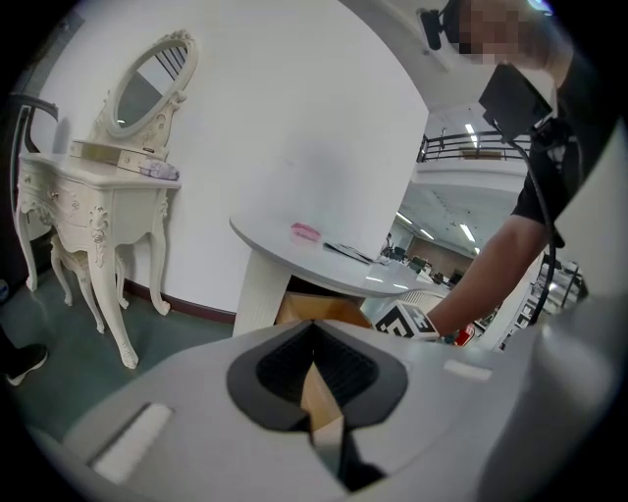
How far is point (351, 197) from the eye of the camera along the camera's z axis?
2.617 ft

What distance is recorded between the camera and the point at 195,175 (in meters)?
0.545

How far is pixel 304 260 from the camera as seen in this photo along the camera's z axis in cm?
22.9

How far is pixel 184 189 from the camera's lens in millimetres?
549

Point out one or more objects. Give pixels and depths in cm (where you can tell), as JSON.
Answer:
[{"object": "white dressing table", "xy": [92, 195]}, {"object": "drawer", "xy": [319, 310], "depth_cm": 39.7}]

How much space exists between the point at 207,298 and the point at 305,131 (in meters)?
1.081

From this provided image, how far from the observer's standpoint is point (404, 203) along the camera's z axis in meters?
4.310

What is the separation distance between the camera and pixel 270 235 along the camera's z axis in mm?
293

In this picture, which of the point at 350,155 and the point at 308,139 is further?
the point at 350,155

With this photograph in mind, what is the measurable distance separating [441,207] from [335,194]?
416.9cm

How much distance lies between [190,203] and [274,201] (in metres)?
0.417

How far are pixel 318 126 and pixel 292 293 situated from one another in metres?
0.777

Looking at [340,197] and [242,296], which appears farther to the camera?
[340,197]

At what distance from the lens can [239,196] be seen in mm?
643

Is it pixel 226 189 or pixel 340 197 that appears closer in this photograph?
pixel 226 189

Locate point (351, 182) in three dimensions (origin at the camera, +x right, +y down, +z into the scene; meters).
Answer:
(0.215, -0.374, 0.767)

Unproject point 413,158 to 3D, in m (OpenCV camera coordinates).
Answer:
(0.704, -0.645, 0.824)

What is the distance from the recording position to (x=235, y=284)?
79.4 centimetres
